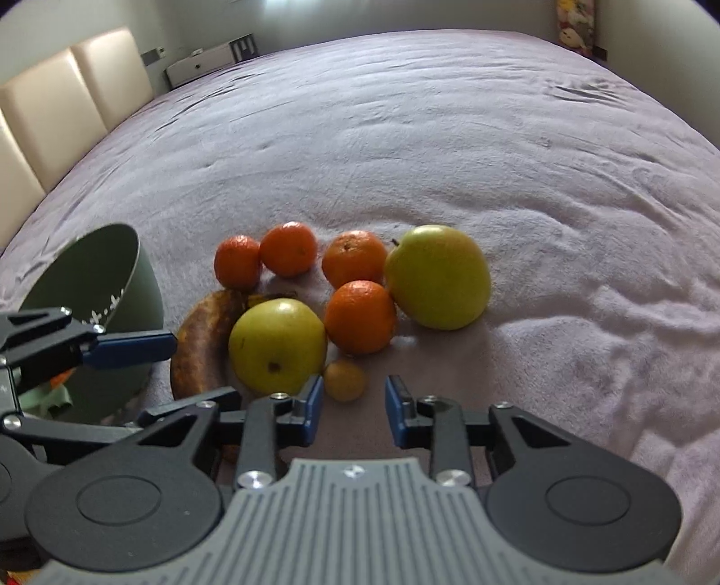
How distant is the brown banana at (202,341) from the white low cabinet at (207,65), in inches?
80.5 inches.
need distance the small yellow fruit at (344,379) to the green colander at (96,288)
Answer in inches.
11.6 inches.
What's the range from the camera to the bedspread at (495,134), in inches?
14.1 inches.
Which is nearer in depth, the white low cabinet at (207,65) or the brown banana at (202,341)?
The brown banana.
Estimate the depth separation of the point at (103,296) relative to the small yellow fruit at (344,379). Answer in inches.
4.2 inches.
Depth of the green colander at (96,288) from the viewer, in inches?
11.3 inches.
